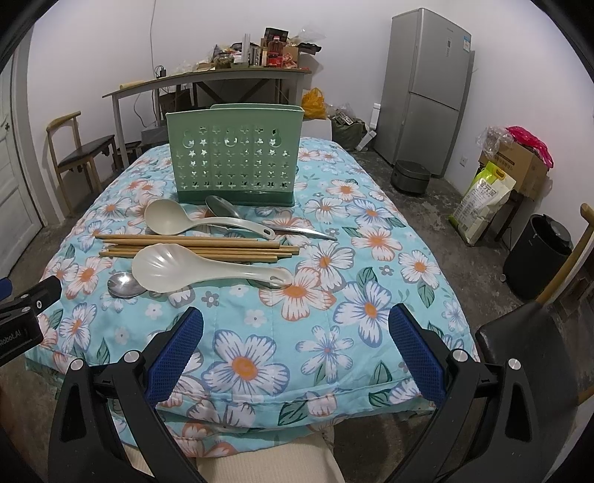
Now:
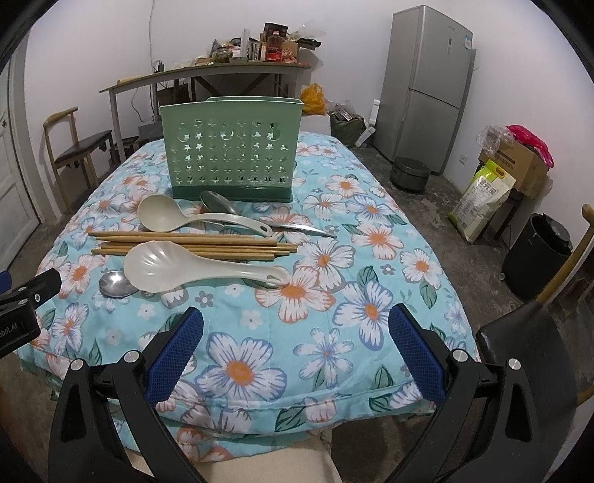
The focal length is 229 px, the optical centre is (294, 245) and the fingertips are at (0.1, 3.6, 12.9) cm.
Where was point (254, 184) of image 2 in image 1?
[257, 189]
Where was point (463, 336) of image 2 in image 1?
[461, 334]
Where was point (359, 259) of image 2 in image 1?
[359, 261]
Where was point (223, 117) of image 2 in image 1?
[226, 124]
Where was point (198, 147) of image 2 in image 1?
[203, 153]
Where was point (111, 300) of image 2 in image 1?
[119, 300]
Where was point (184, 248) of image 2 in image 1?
[190, 250]
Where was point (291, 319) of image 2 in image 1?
[293, 317]
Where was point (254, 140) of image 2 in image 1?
[257, 146]
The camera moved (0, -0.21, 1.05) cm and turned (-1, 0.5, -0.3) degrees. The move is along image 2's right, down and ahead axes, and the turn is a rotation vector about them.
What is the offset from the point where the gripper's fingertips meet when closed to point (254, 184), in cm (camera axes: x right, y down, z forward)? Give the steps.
Same point in image 1: (257, 189)
Lens distortion: small
With the camera's turn undone = (257, 189) rotated by (1, -0.5, 0.3) degrees = (255, 184)
Disparity in x = 255 - 254 = 1 px, too small to triangulate
Depth by eye: about 30.5 cm
Right of the camera: about -5.5 cm
Down from the camera: about -8.4 cm
Offset = (right, down, depth) - fingertips = (-5.5, -8.4, 30.5) - (0.1, 3.6, 12.9) = (-5.6, -12.0, 17.6) cm
Is that point where the fingertips would close? no
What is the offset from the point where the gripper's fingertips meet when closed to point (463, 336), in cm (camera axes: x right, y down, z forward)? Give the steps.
Same point in image 1: (461, 334)
Lens distortion: too large to triangulate
Depth by eye: about 18.1 cm
Right of the camera: about 18.2 cm
Down from the camera: about 9.7 cm
Offset = (right, down, depth) - fingertips = (18.2, 9.7, 18.1) - (0.1, 3.6, 12.9) = (18.1, 6.1, 5.2) cm
Is that point where the fingertips would close? no
